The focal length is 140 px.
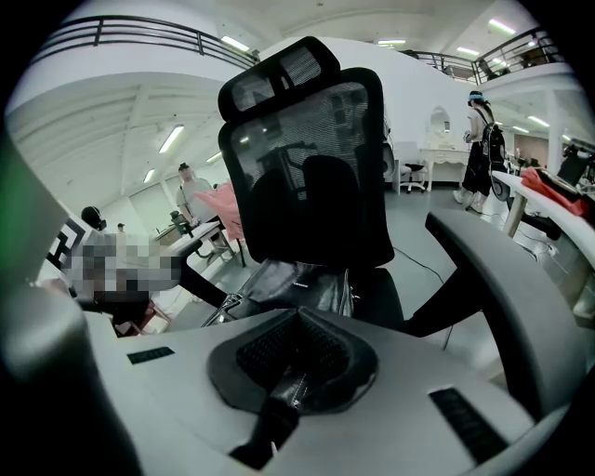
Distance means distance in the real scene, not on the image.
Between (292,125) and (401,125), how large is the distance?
9.398 ft

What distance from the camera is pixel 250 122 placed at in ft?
1.13

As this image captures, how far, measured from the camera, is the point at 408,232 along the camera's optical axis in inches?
46.14

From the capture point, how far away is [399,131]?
1.81 metres

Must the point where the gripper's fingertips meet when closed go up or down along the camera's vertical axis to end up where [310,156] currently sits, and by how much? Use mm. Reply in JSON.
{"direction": "up", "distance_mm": 261}

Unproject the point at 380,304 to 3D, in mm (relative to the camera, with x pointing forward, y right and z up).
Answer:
(289, 194, -157)

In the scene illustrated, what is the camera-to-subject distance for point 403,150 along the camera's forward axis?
73.75 inches

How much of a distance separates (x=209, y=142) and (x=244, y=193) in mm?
4478

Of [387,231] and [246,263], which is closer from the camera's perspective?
[387,231]

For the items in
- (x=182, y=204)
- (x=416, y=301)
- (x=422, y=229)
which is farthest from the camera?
(x=182, y=204)

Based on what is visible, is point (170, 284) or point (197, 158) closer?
point (170, 284)

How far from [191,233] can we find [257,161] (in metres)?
1.34

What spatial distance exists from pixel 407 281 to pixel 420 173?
2.25 meters

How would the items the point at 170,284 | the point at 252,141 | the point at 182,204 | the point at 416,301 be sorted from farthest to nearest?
the point at 182,204
the point at 416,301
the point at 252,141
the point at 170,284

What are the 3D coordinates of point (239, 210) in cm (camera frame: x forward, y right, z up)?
(45.4, -20.3, 9.5)

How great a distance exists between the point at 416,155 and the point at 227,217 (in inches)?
119.04

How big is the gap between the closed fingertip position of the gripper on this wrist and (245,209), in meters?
0.41

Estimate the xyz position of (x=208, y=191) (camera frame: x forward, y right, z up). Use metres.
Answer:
(1.126, -0.824, 0.425)

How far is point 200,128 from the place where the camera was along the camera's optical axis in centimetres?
237.2

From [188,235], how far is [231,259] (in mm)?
582

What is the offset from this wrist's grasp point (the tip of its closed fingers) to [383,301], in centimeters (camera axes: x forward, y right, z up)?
(18.6, 21.0, -9.9)

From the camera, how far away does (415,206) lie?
1548mm

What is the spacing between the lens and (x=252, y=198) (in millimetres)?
424

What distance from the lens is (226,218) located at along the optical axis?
1.12 metres

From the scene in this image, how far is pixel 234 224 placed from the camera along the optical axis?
3.742 ft

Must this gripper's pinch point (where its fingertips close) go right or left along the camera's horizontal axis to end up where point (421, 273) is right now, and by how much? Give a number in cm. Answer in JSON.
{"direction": "right", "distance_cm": 85.9}

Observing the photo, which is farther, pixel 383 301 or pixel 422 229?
pixel 422 229
